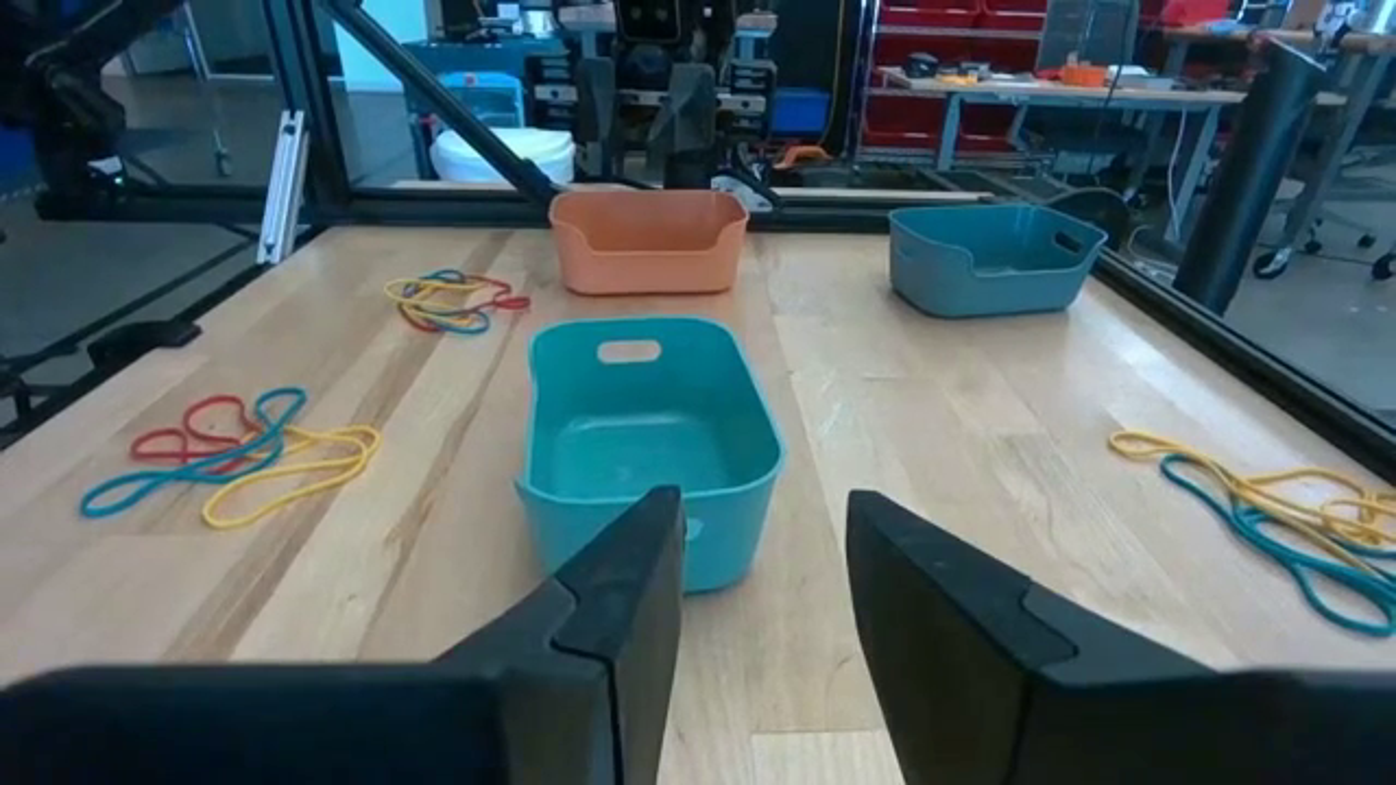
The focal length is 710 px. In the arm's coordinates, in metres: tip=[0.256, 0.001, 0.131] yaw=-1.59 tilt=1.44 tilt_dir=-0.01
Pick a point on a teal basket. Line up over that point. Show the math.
Teal basket: at (651, 415)
Going straight down, the gripper lands: below the picture
Gap right in the picture ≈ -0.039 m
Gap up in the picture ≈ 0.255 m
Picture right, in the arm's axes = (cos(yaw), sin(yaw)) = (cos(-1.59), sin(-1.59)) = (-0.019, -1.000)
Picture up, in the arm's axes = (-sin(yaw), cos(yaw)) = (1.000, -0.019)
Move = gap right * picture right + gap up * picture up = -0.039 * (-0.019, -1.000) + 0.255 * (1.000, -0.019) = (0.256, 0.034) m
New position = tip + move = (0.256, 0.001) + (0.256, 0.034) = (0.512, 0.035) m
Distance to move = sqrt(0.256^2 + 0.034^2) = 0.258 m
Already lined up (within 0.02 m)? 0.258 >= 0.02, so no
